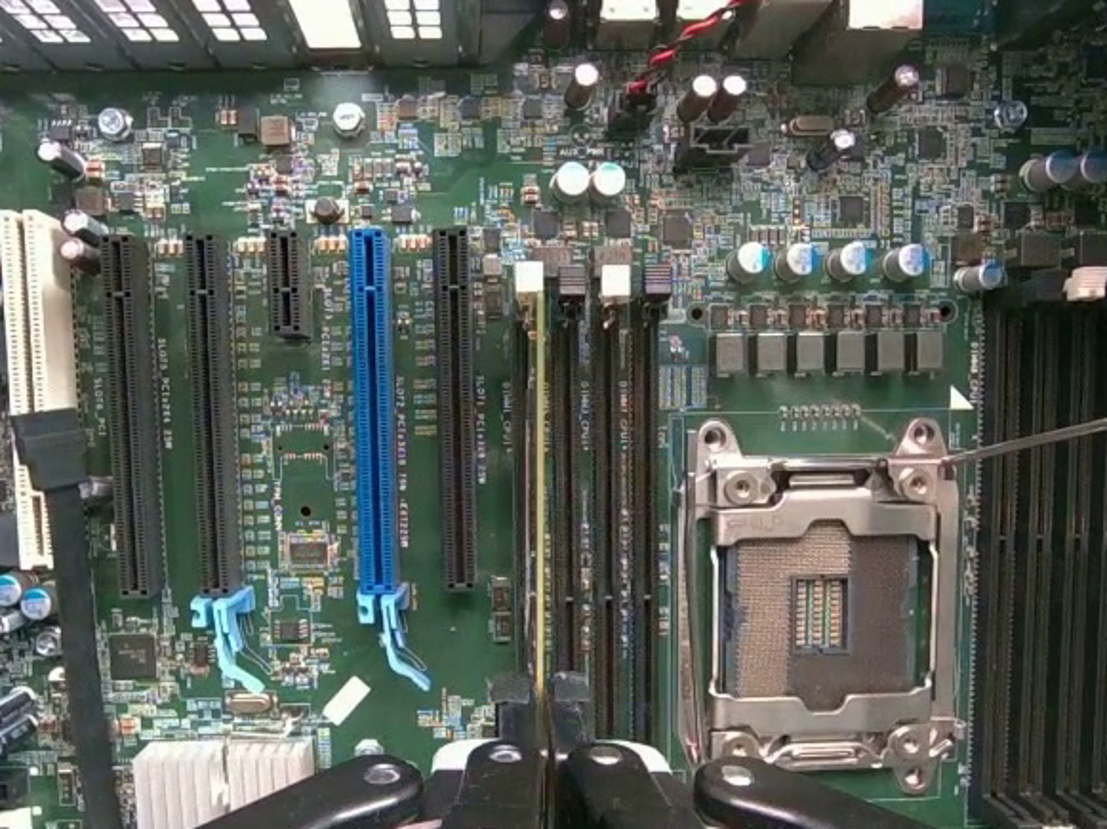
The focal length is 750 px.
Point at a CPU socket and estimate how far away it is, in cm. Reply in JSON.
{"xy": [822, 610], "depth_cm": 19.9}
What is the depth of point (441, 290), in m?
0.187
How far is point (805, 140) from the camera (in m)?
0.193
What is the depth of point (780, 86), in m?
0.192
